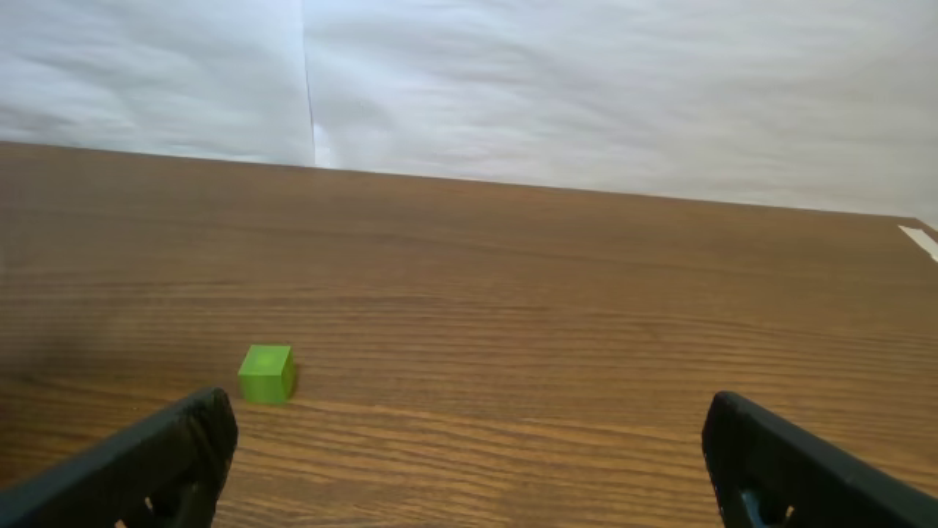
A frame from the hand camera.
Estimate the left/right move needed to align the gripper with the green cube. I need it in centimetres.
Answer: left: 13 centimeters
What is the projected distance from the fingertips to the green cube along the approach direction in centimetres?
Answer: around 16 centimeters
